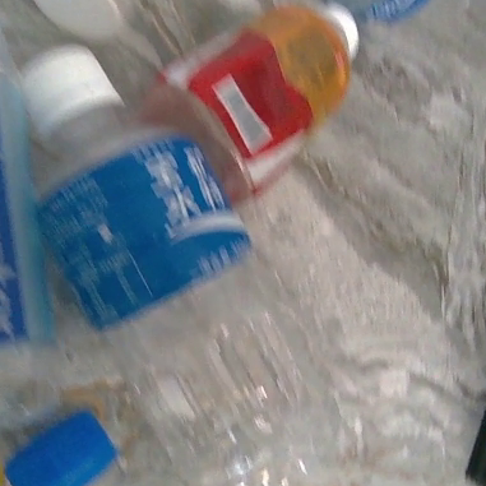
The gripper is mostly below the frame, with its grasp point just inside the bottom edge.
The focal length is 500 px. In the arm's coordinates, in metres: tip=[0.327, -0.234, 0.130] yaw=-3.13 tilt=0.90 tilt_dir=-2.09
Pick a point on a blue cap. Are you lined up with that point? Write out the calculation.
Blue cap: at (65, 457)
Going straight down, the gripper lands at: (118, 450)
Gap right in the image ≈ -0.015 m
Gap up in the image ≈ -0.002 m
Image right, in the arm's axes = (cos(yaw), sin(yaw)) = (cos(-3.13), sin(-3.13)) = (-1.000, -0.012)
Image up, in the arm's axes = (-sin(yaw), cos(yaw)) = (0.012, -1.000)
Move = gap right × image right + gap up × image up = -0.015 × (-1.000, -0.012) + (-0.002) × (0.012, -1.000) = (0.015, 0.002) m
Target = tip + move = (0.327, -0.234) + (0.015, 0.002) = (0.342, -0.232) m
Length of the move = √(0.015² + 0.002²) = 0.015 m
Lined up (within 0.02 m)? 0.015 < 0.02, so yes
